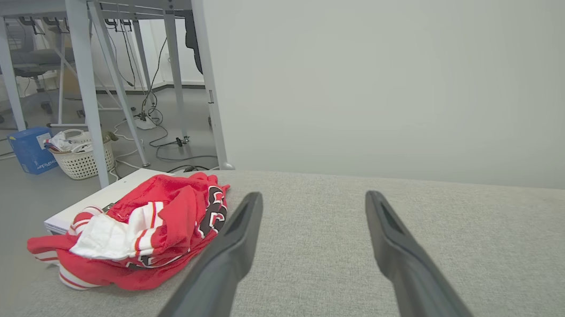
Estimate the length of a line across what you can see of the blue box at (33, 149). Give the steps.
True size ≈ 21.7 cm
Edges: (27, 129), (42, 172)
Size in the image = √((42 − 27)² + (172 − 129)²) = 46 px
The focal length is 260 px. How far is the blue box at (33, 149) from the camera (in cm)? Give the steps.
Depth = focal length × true size ÷ size in the image = 260 × 21.7 ÷ 46 = 122.7 cm
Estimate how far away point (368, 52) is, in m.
0.558
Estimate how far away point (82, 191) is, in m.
1.108
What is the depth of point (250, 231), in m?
0.085
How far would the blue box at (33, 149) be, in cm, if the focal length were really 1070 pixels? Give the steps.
Depth = focal length × true size ÷ size in the image = 1070 × 21.7 ÷ 46 = 504.8 cm
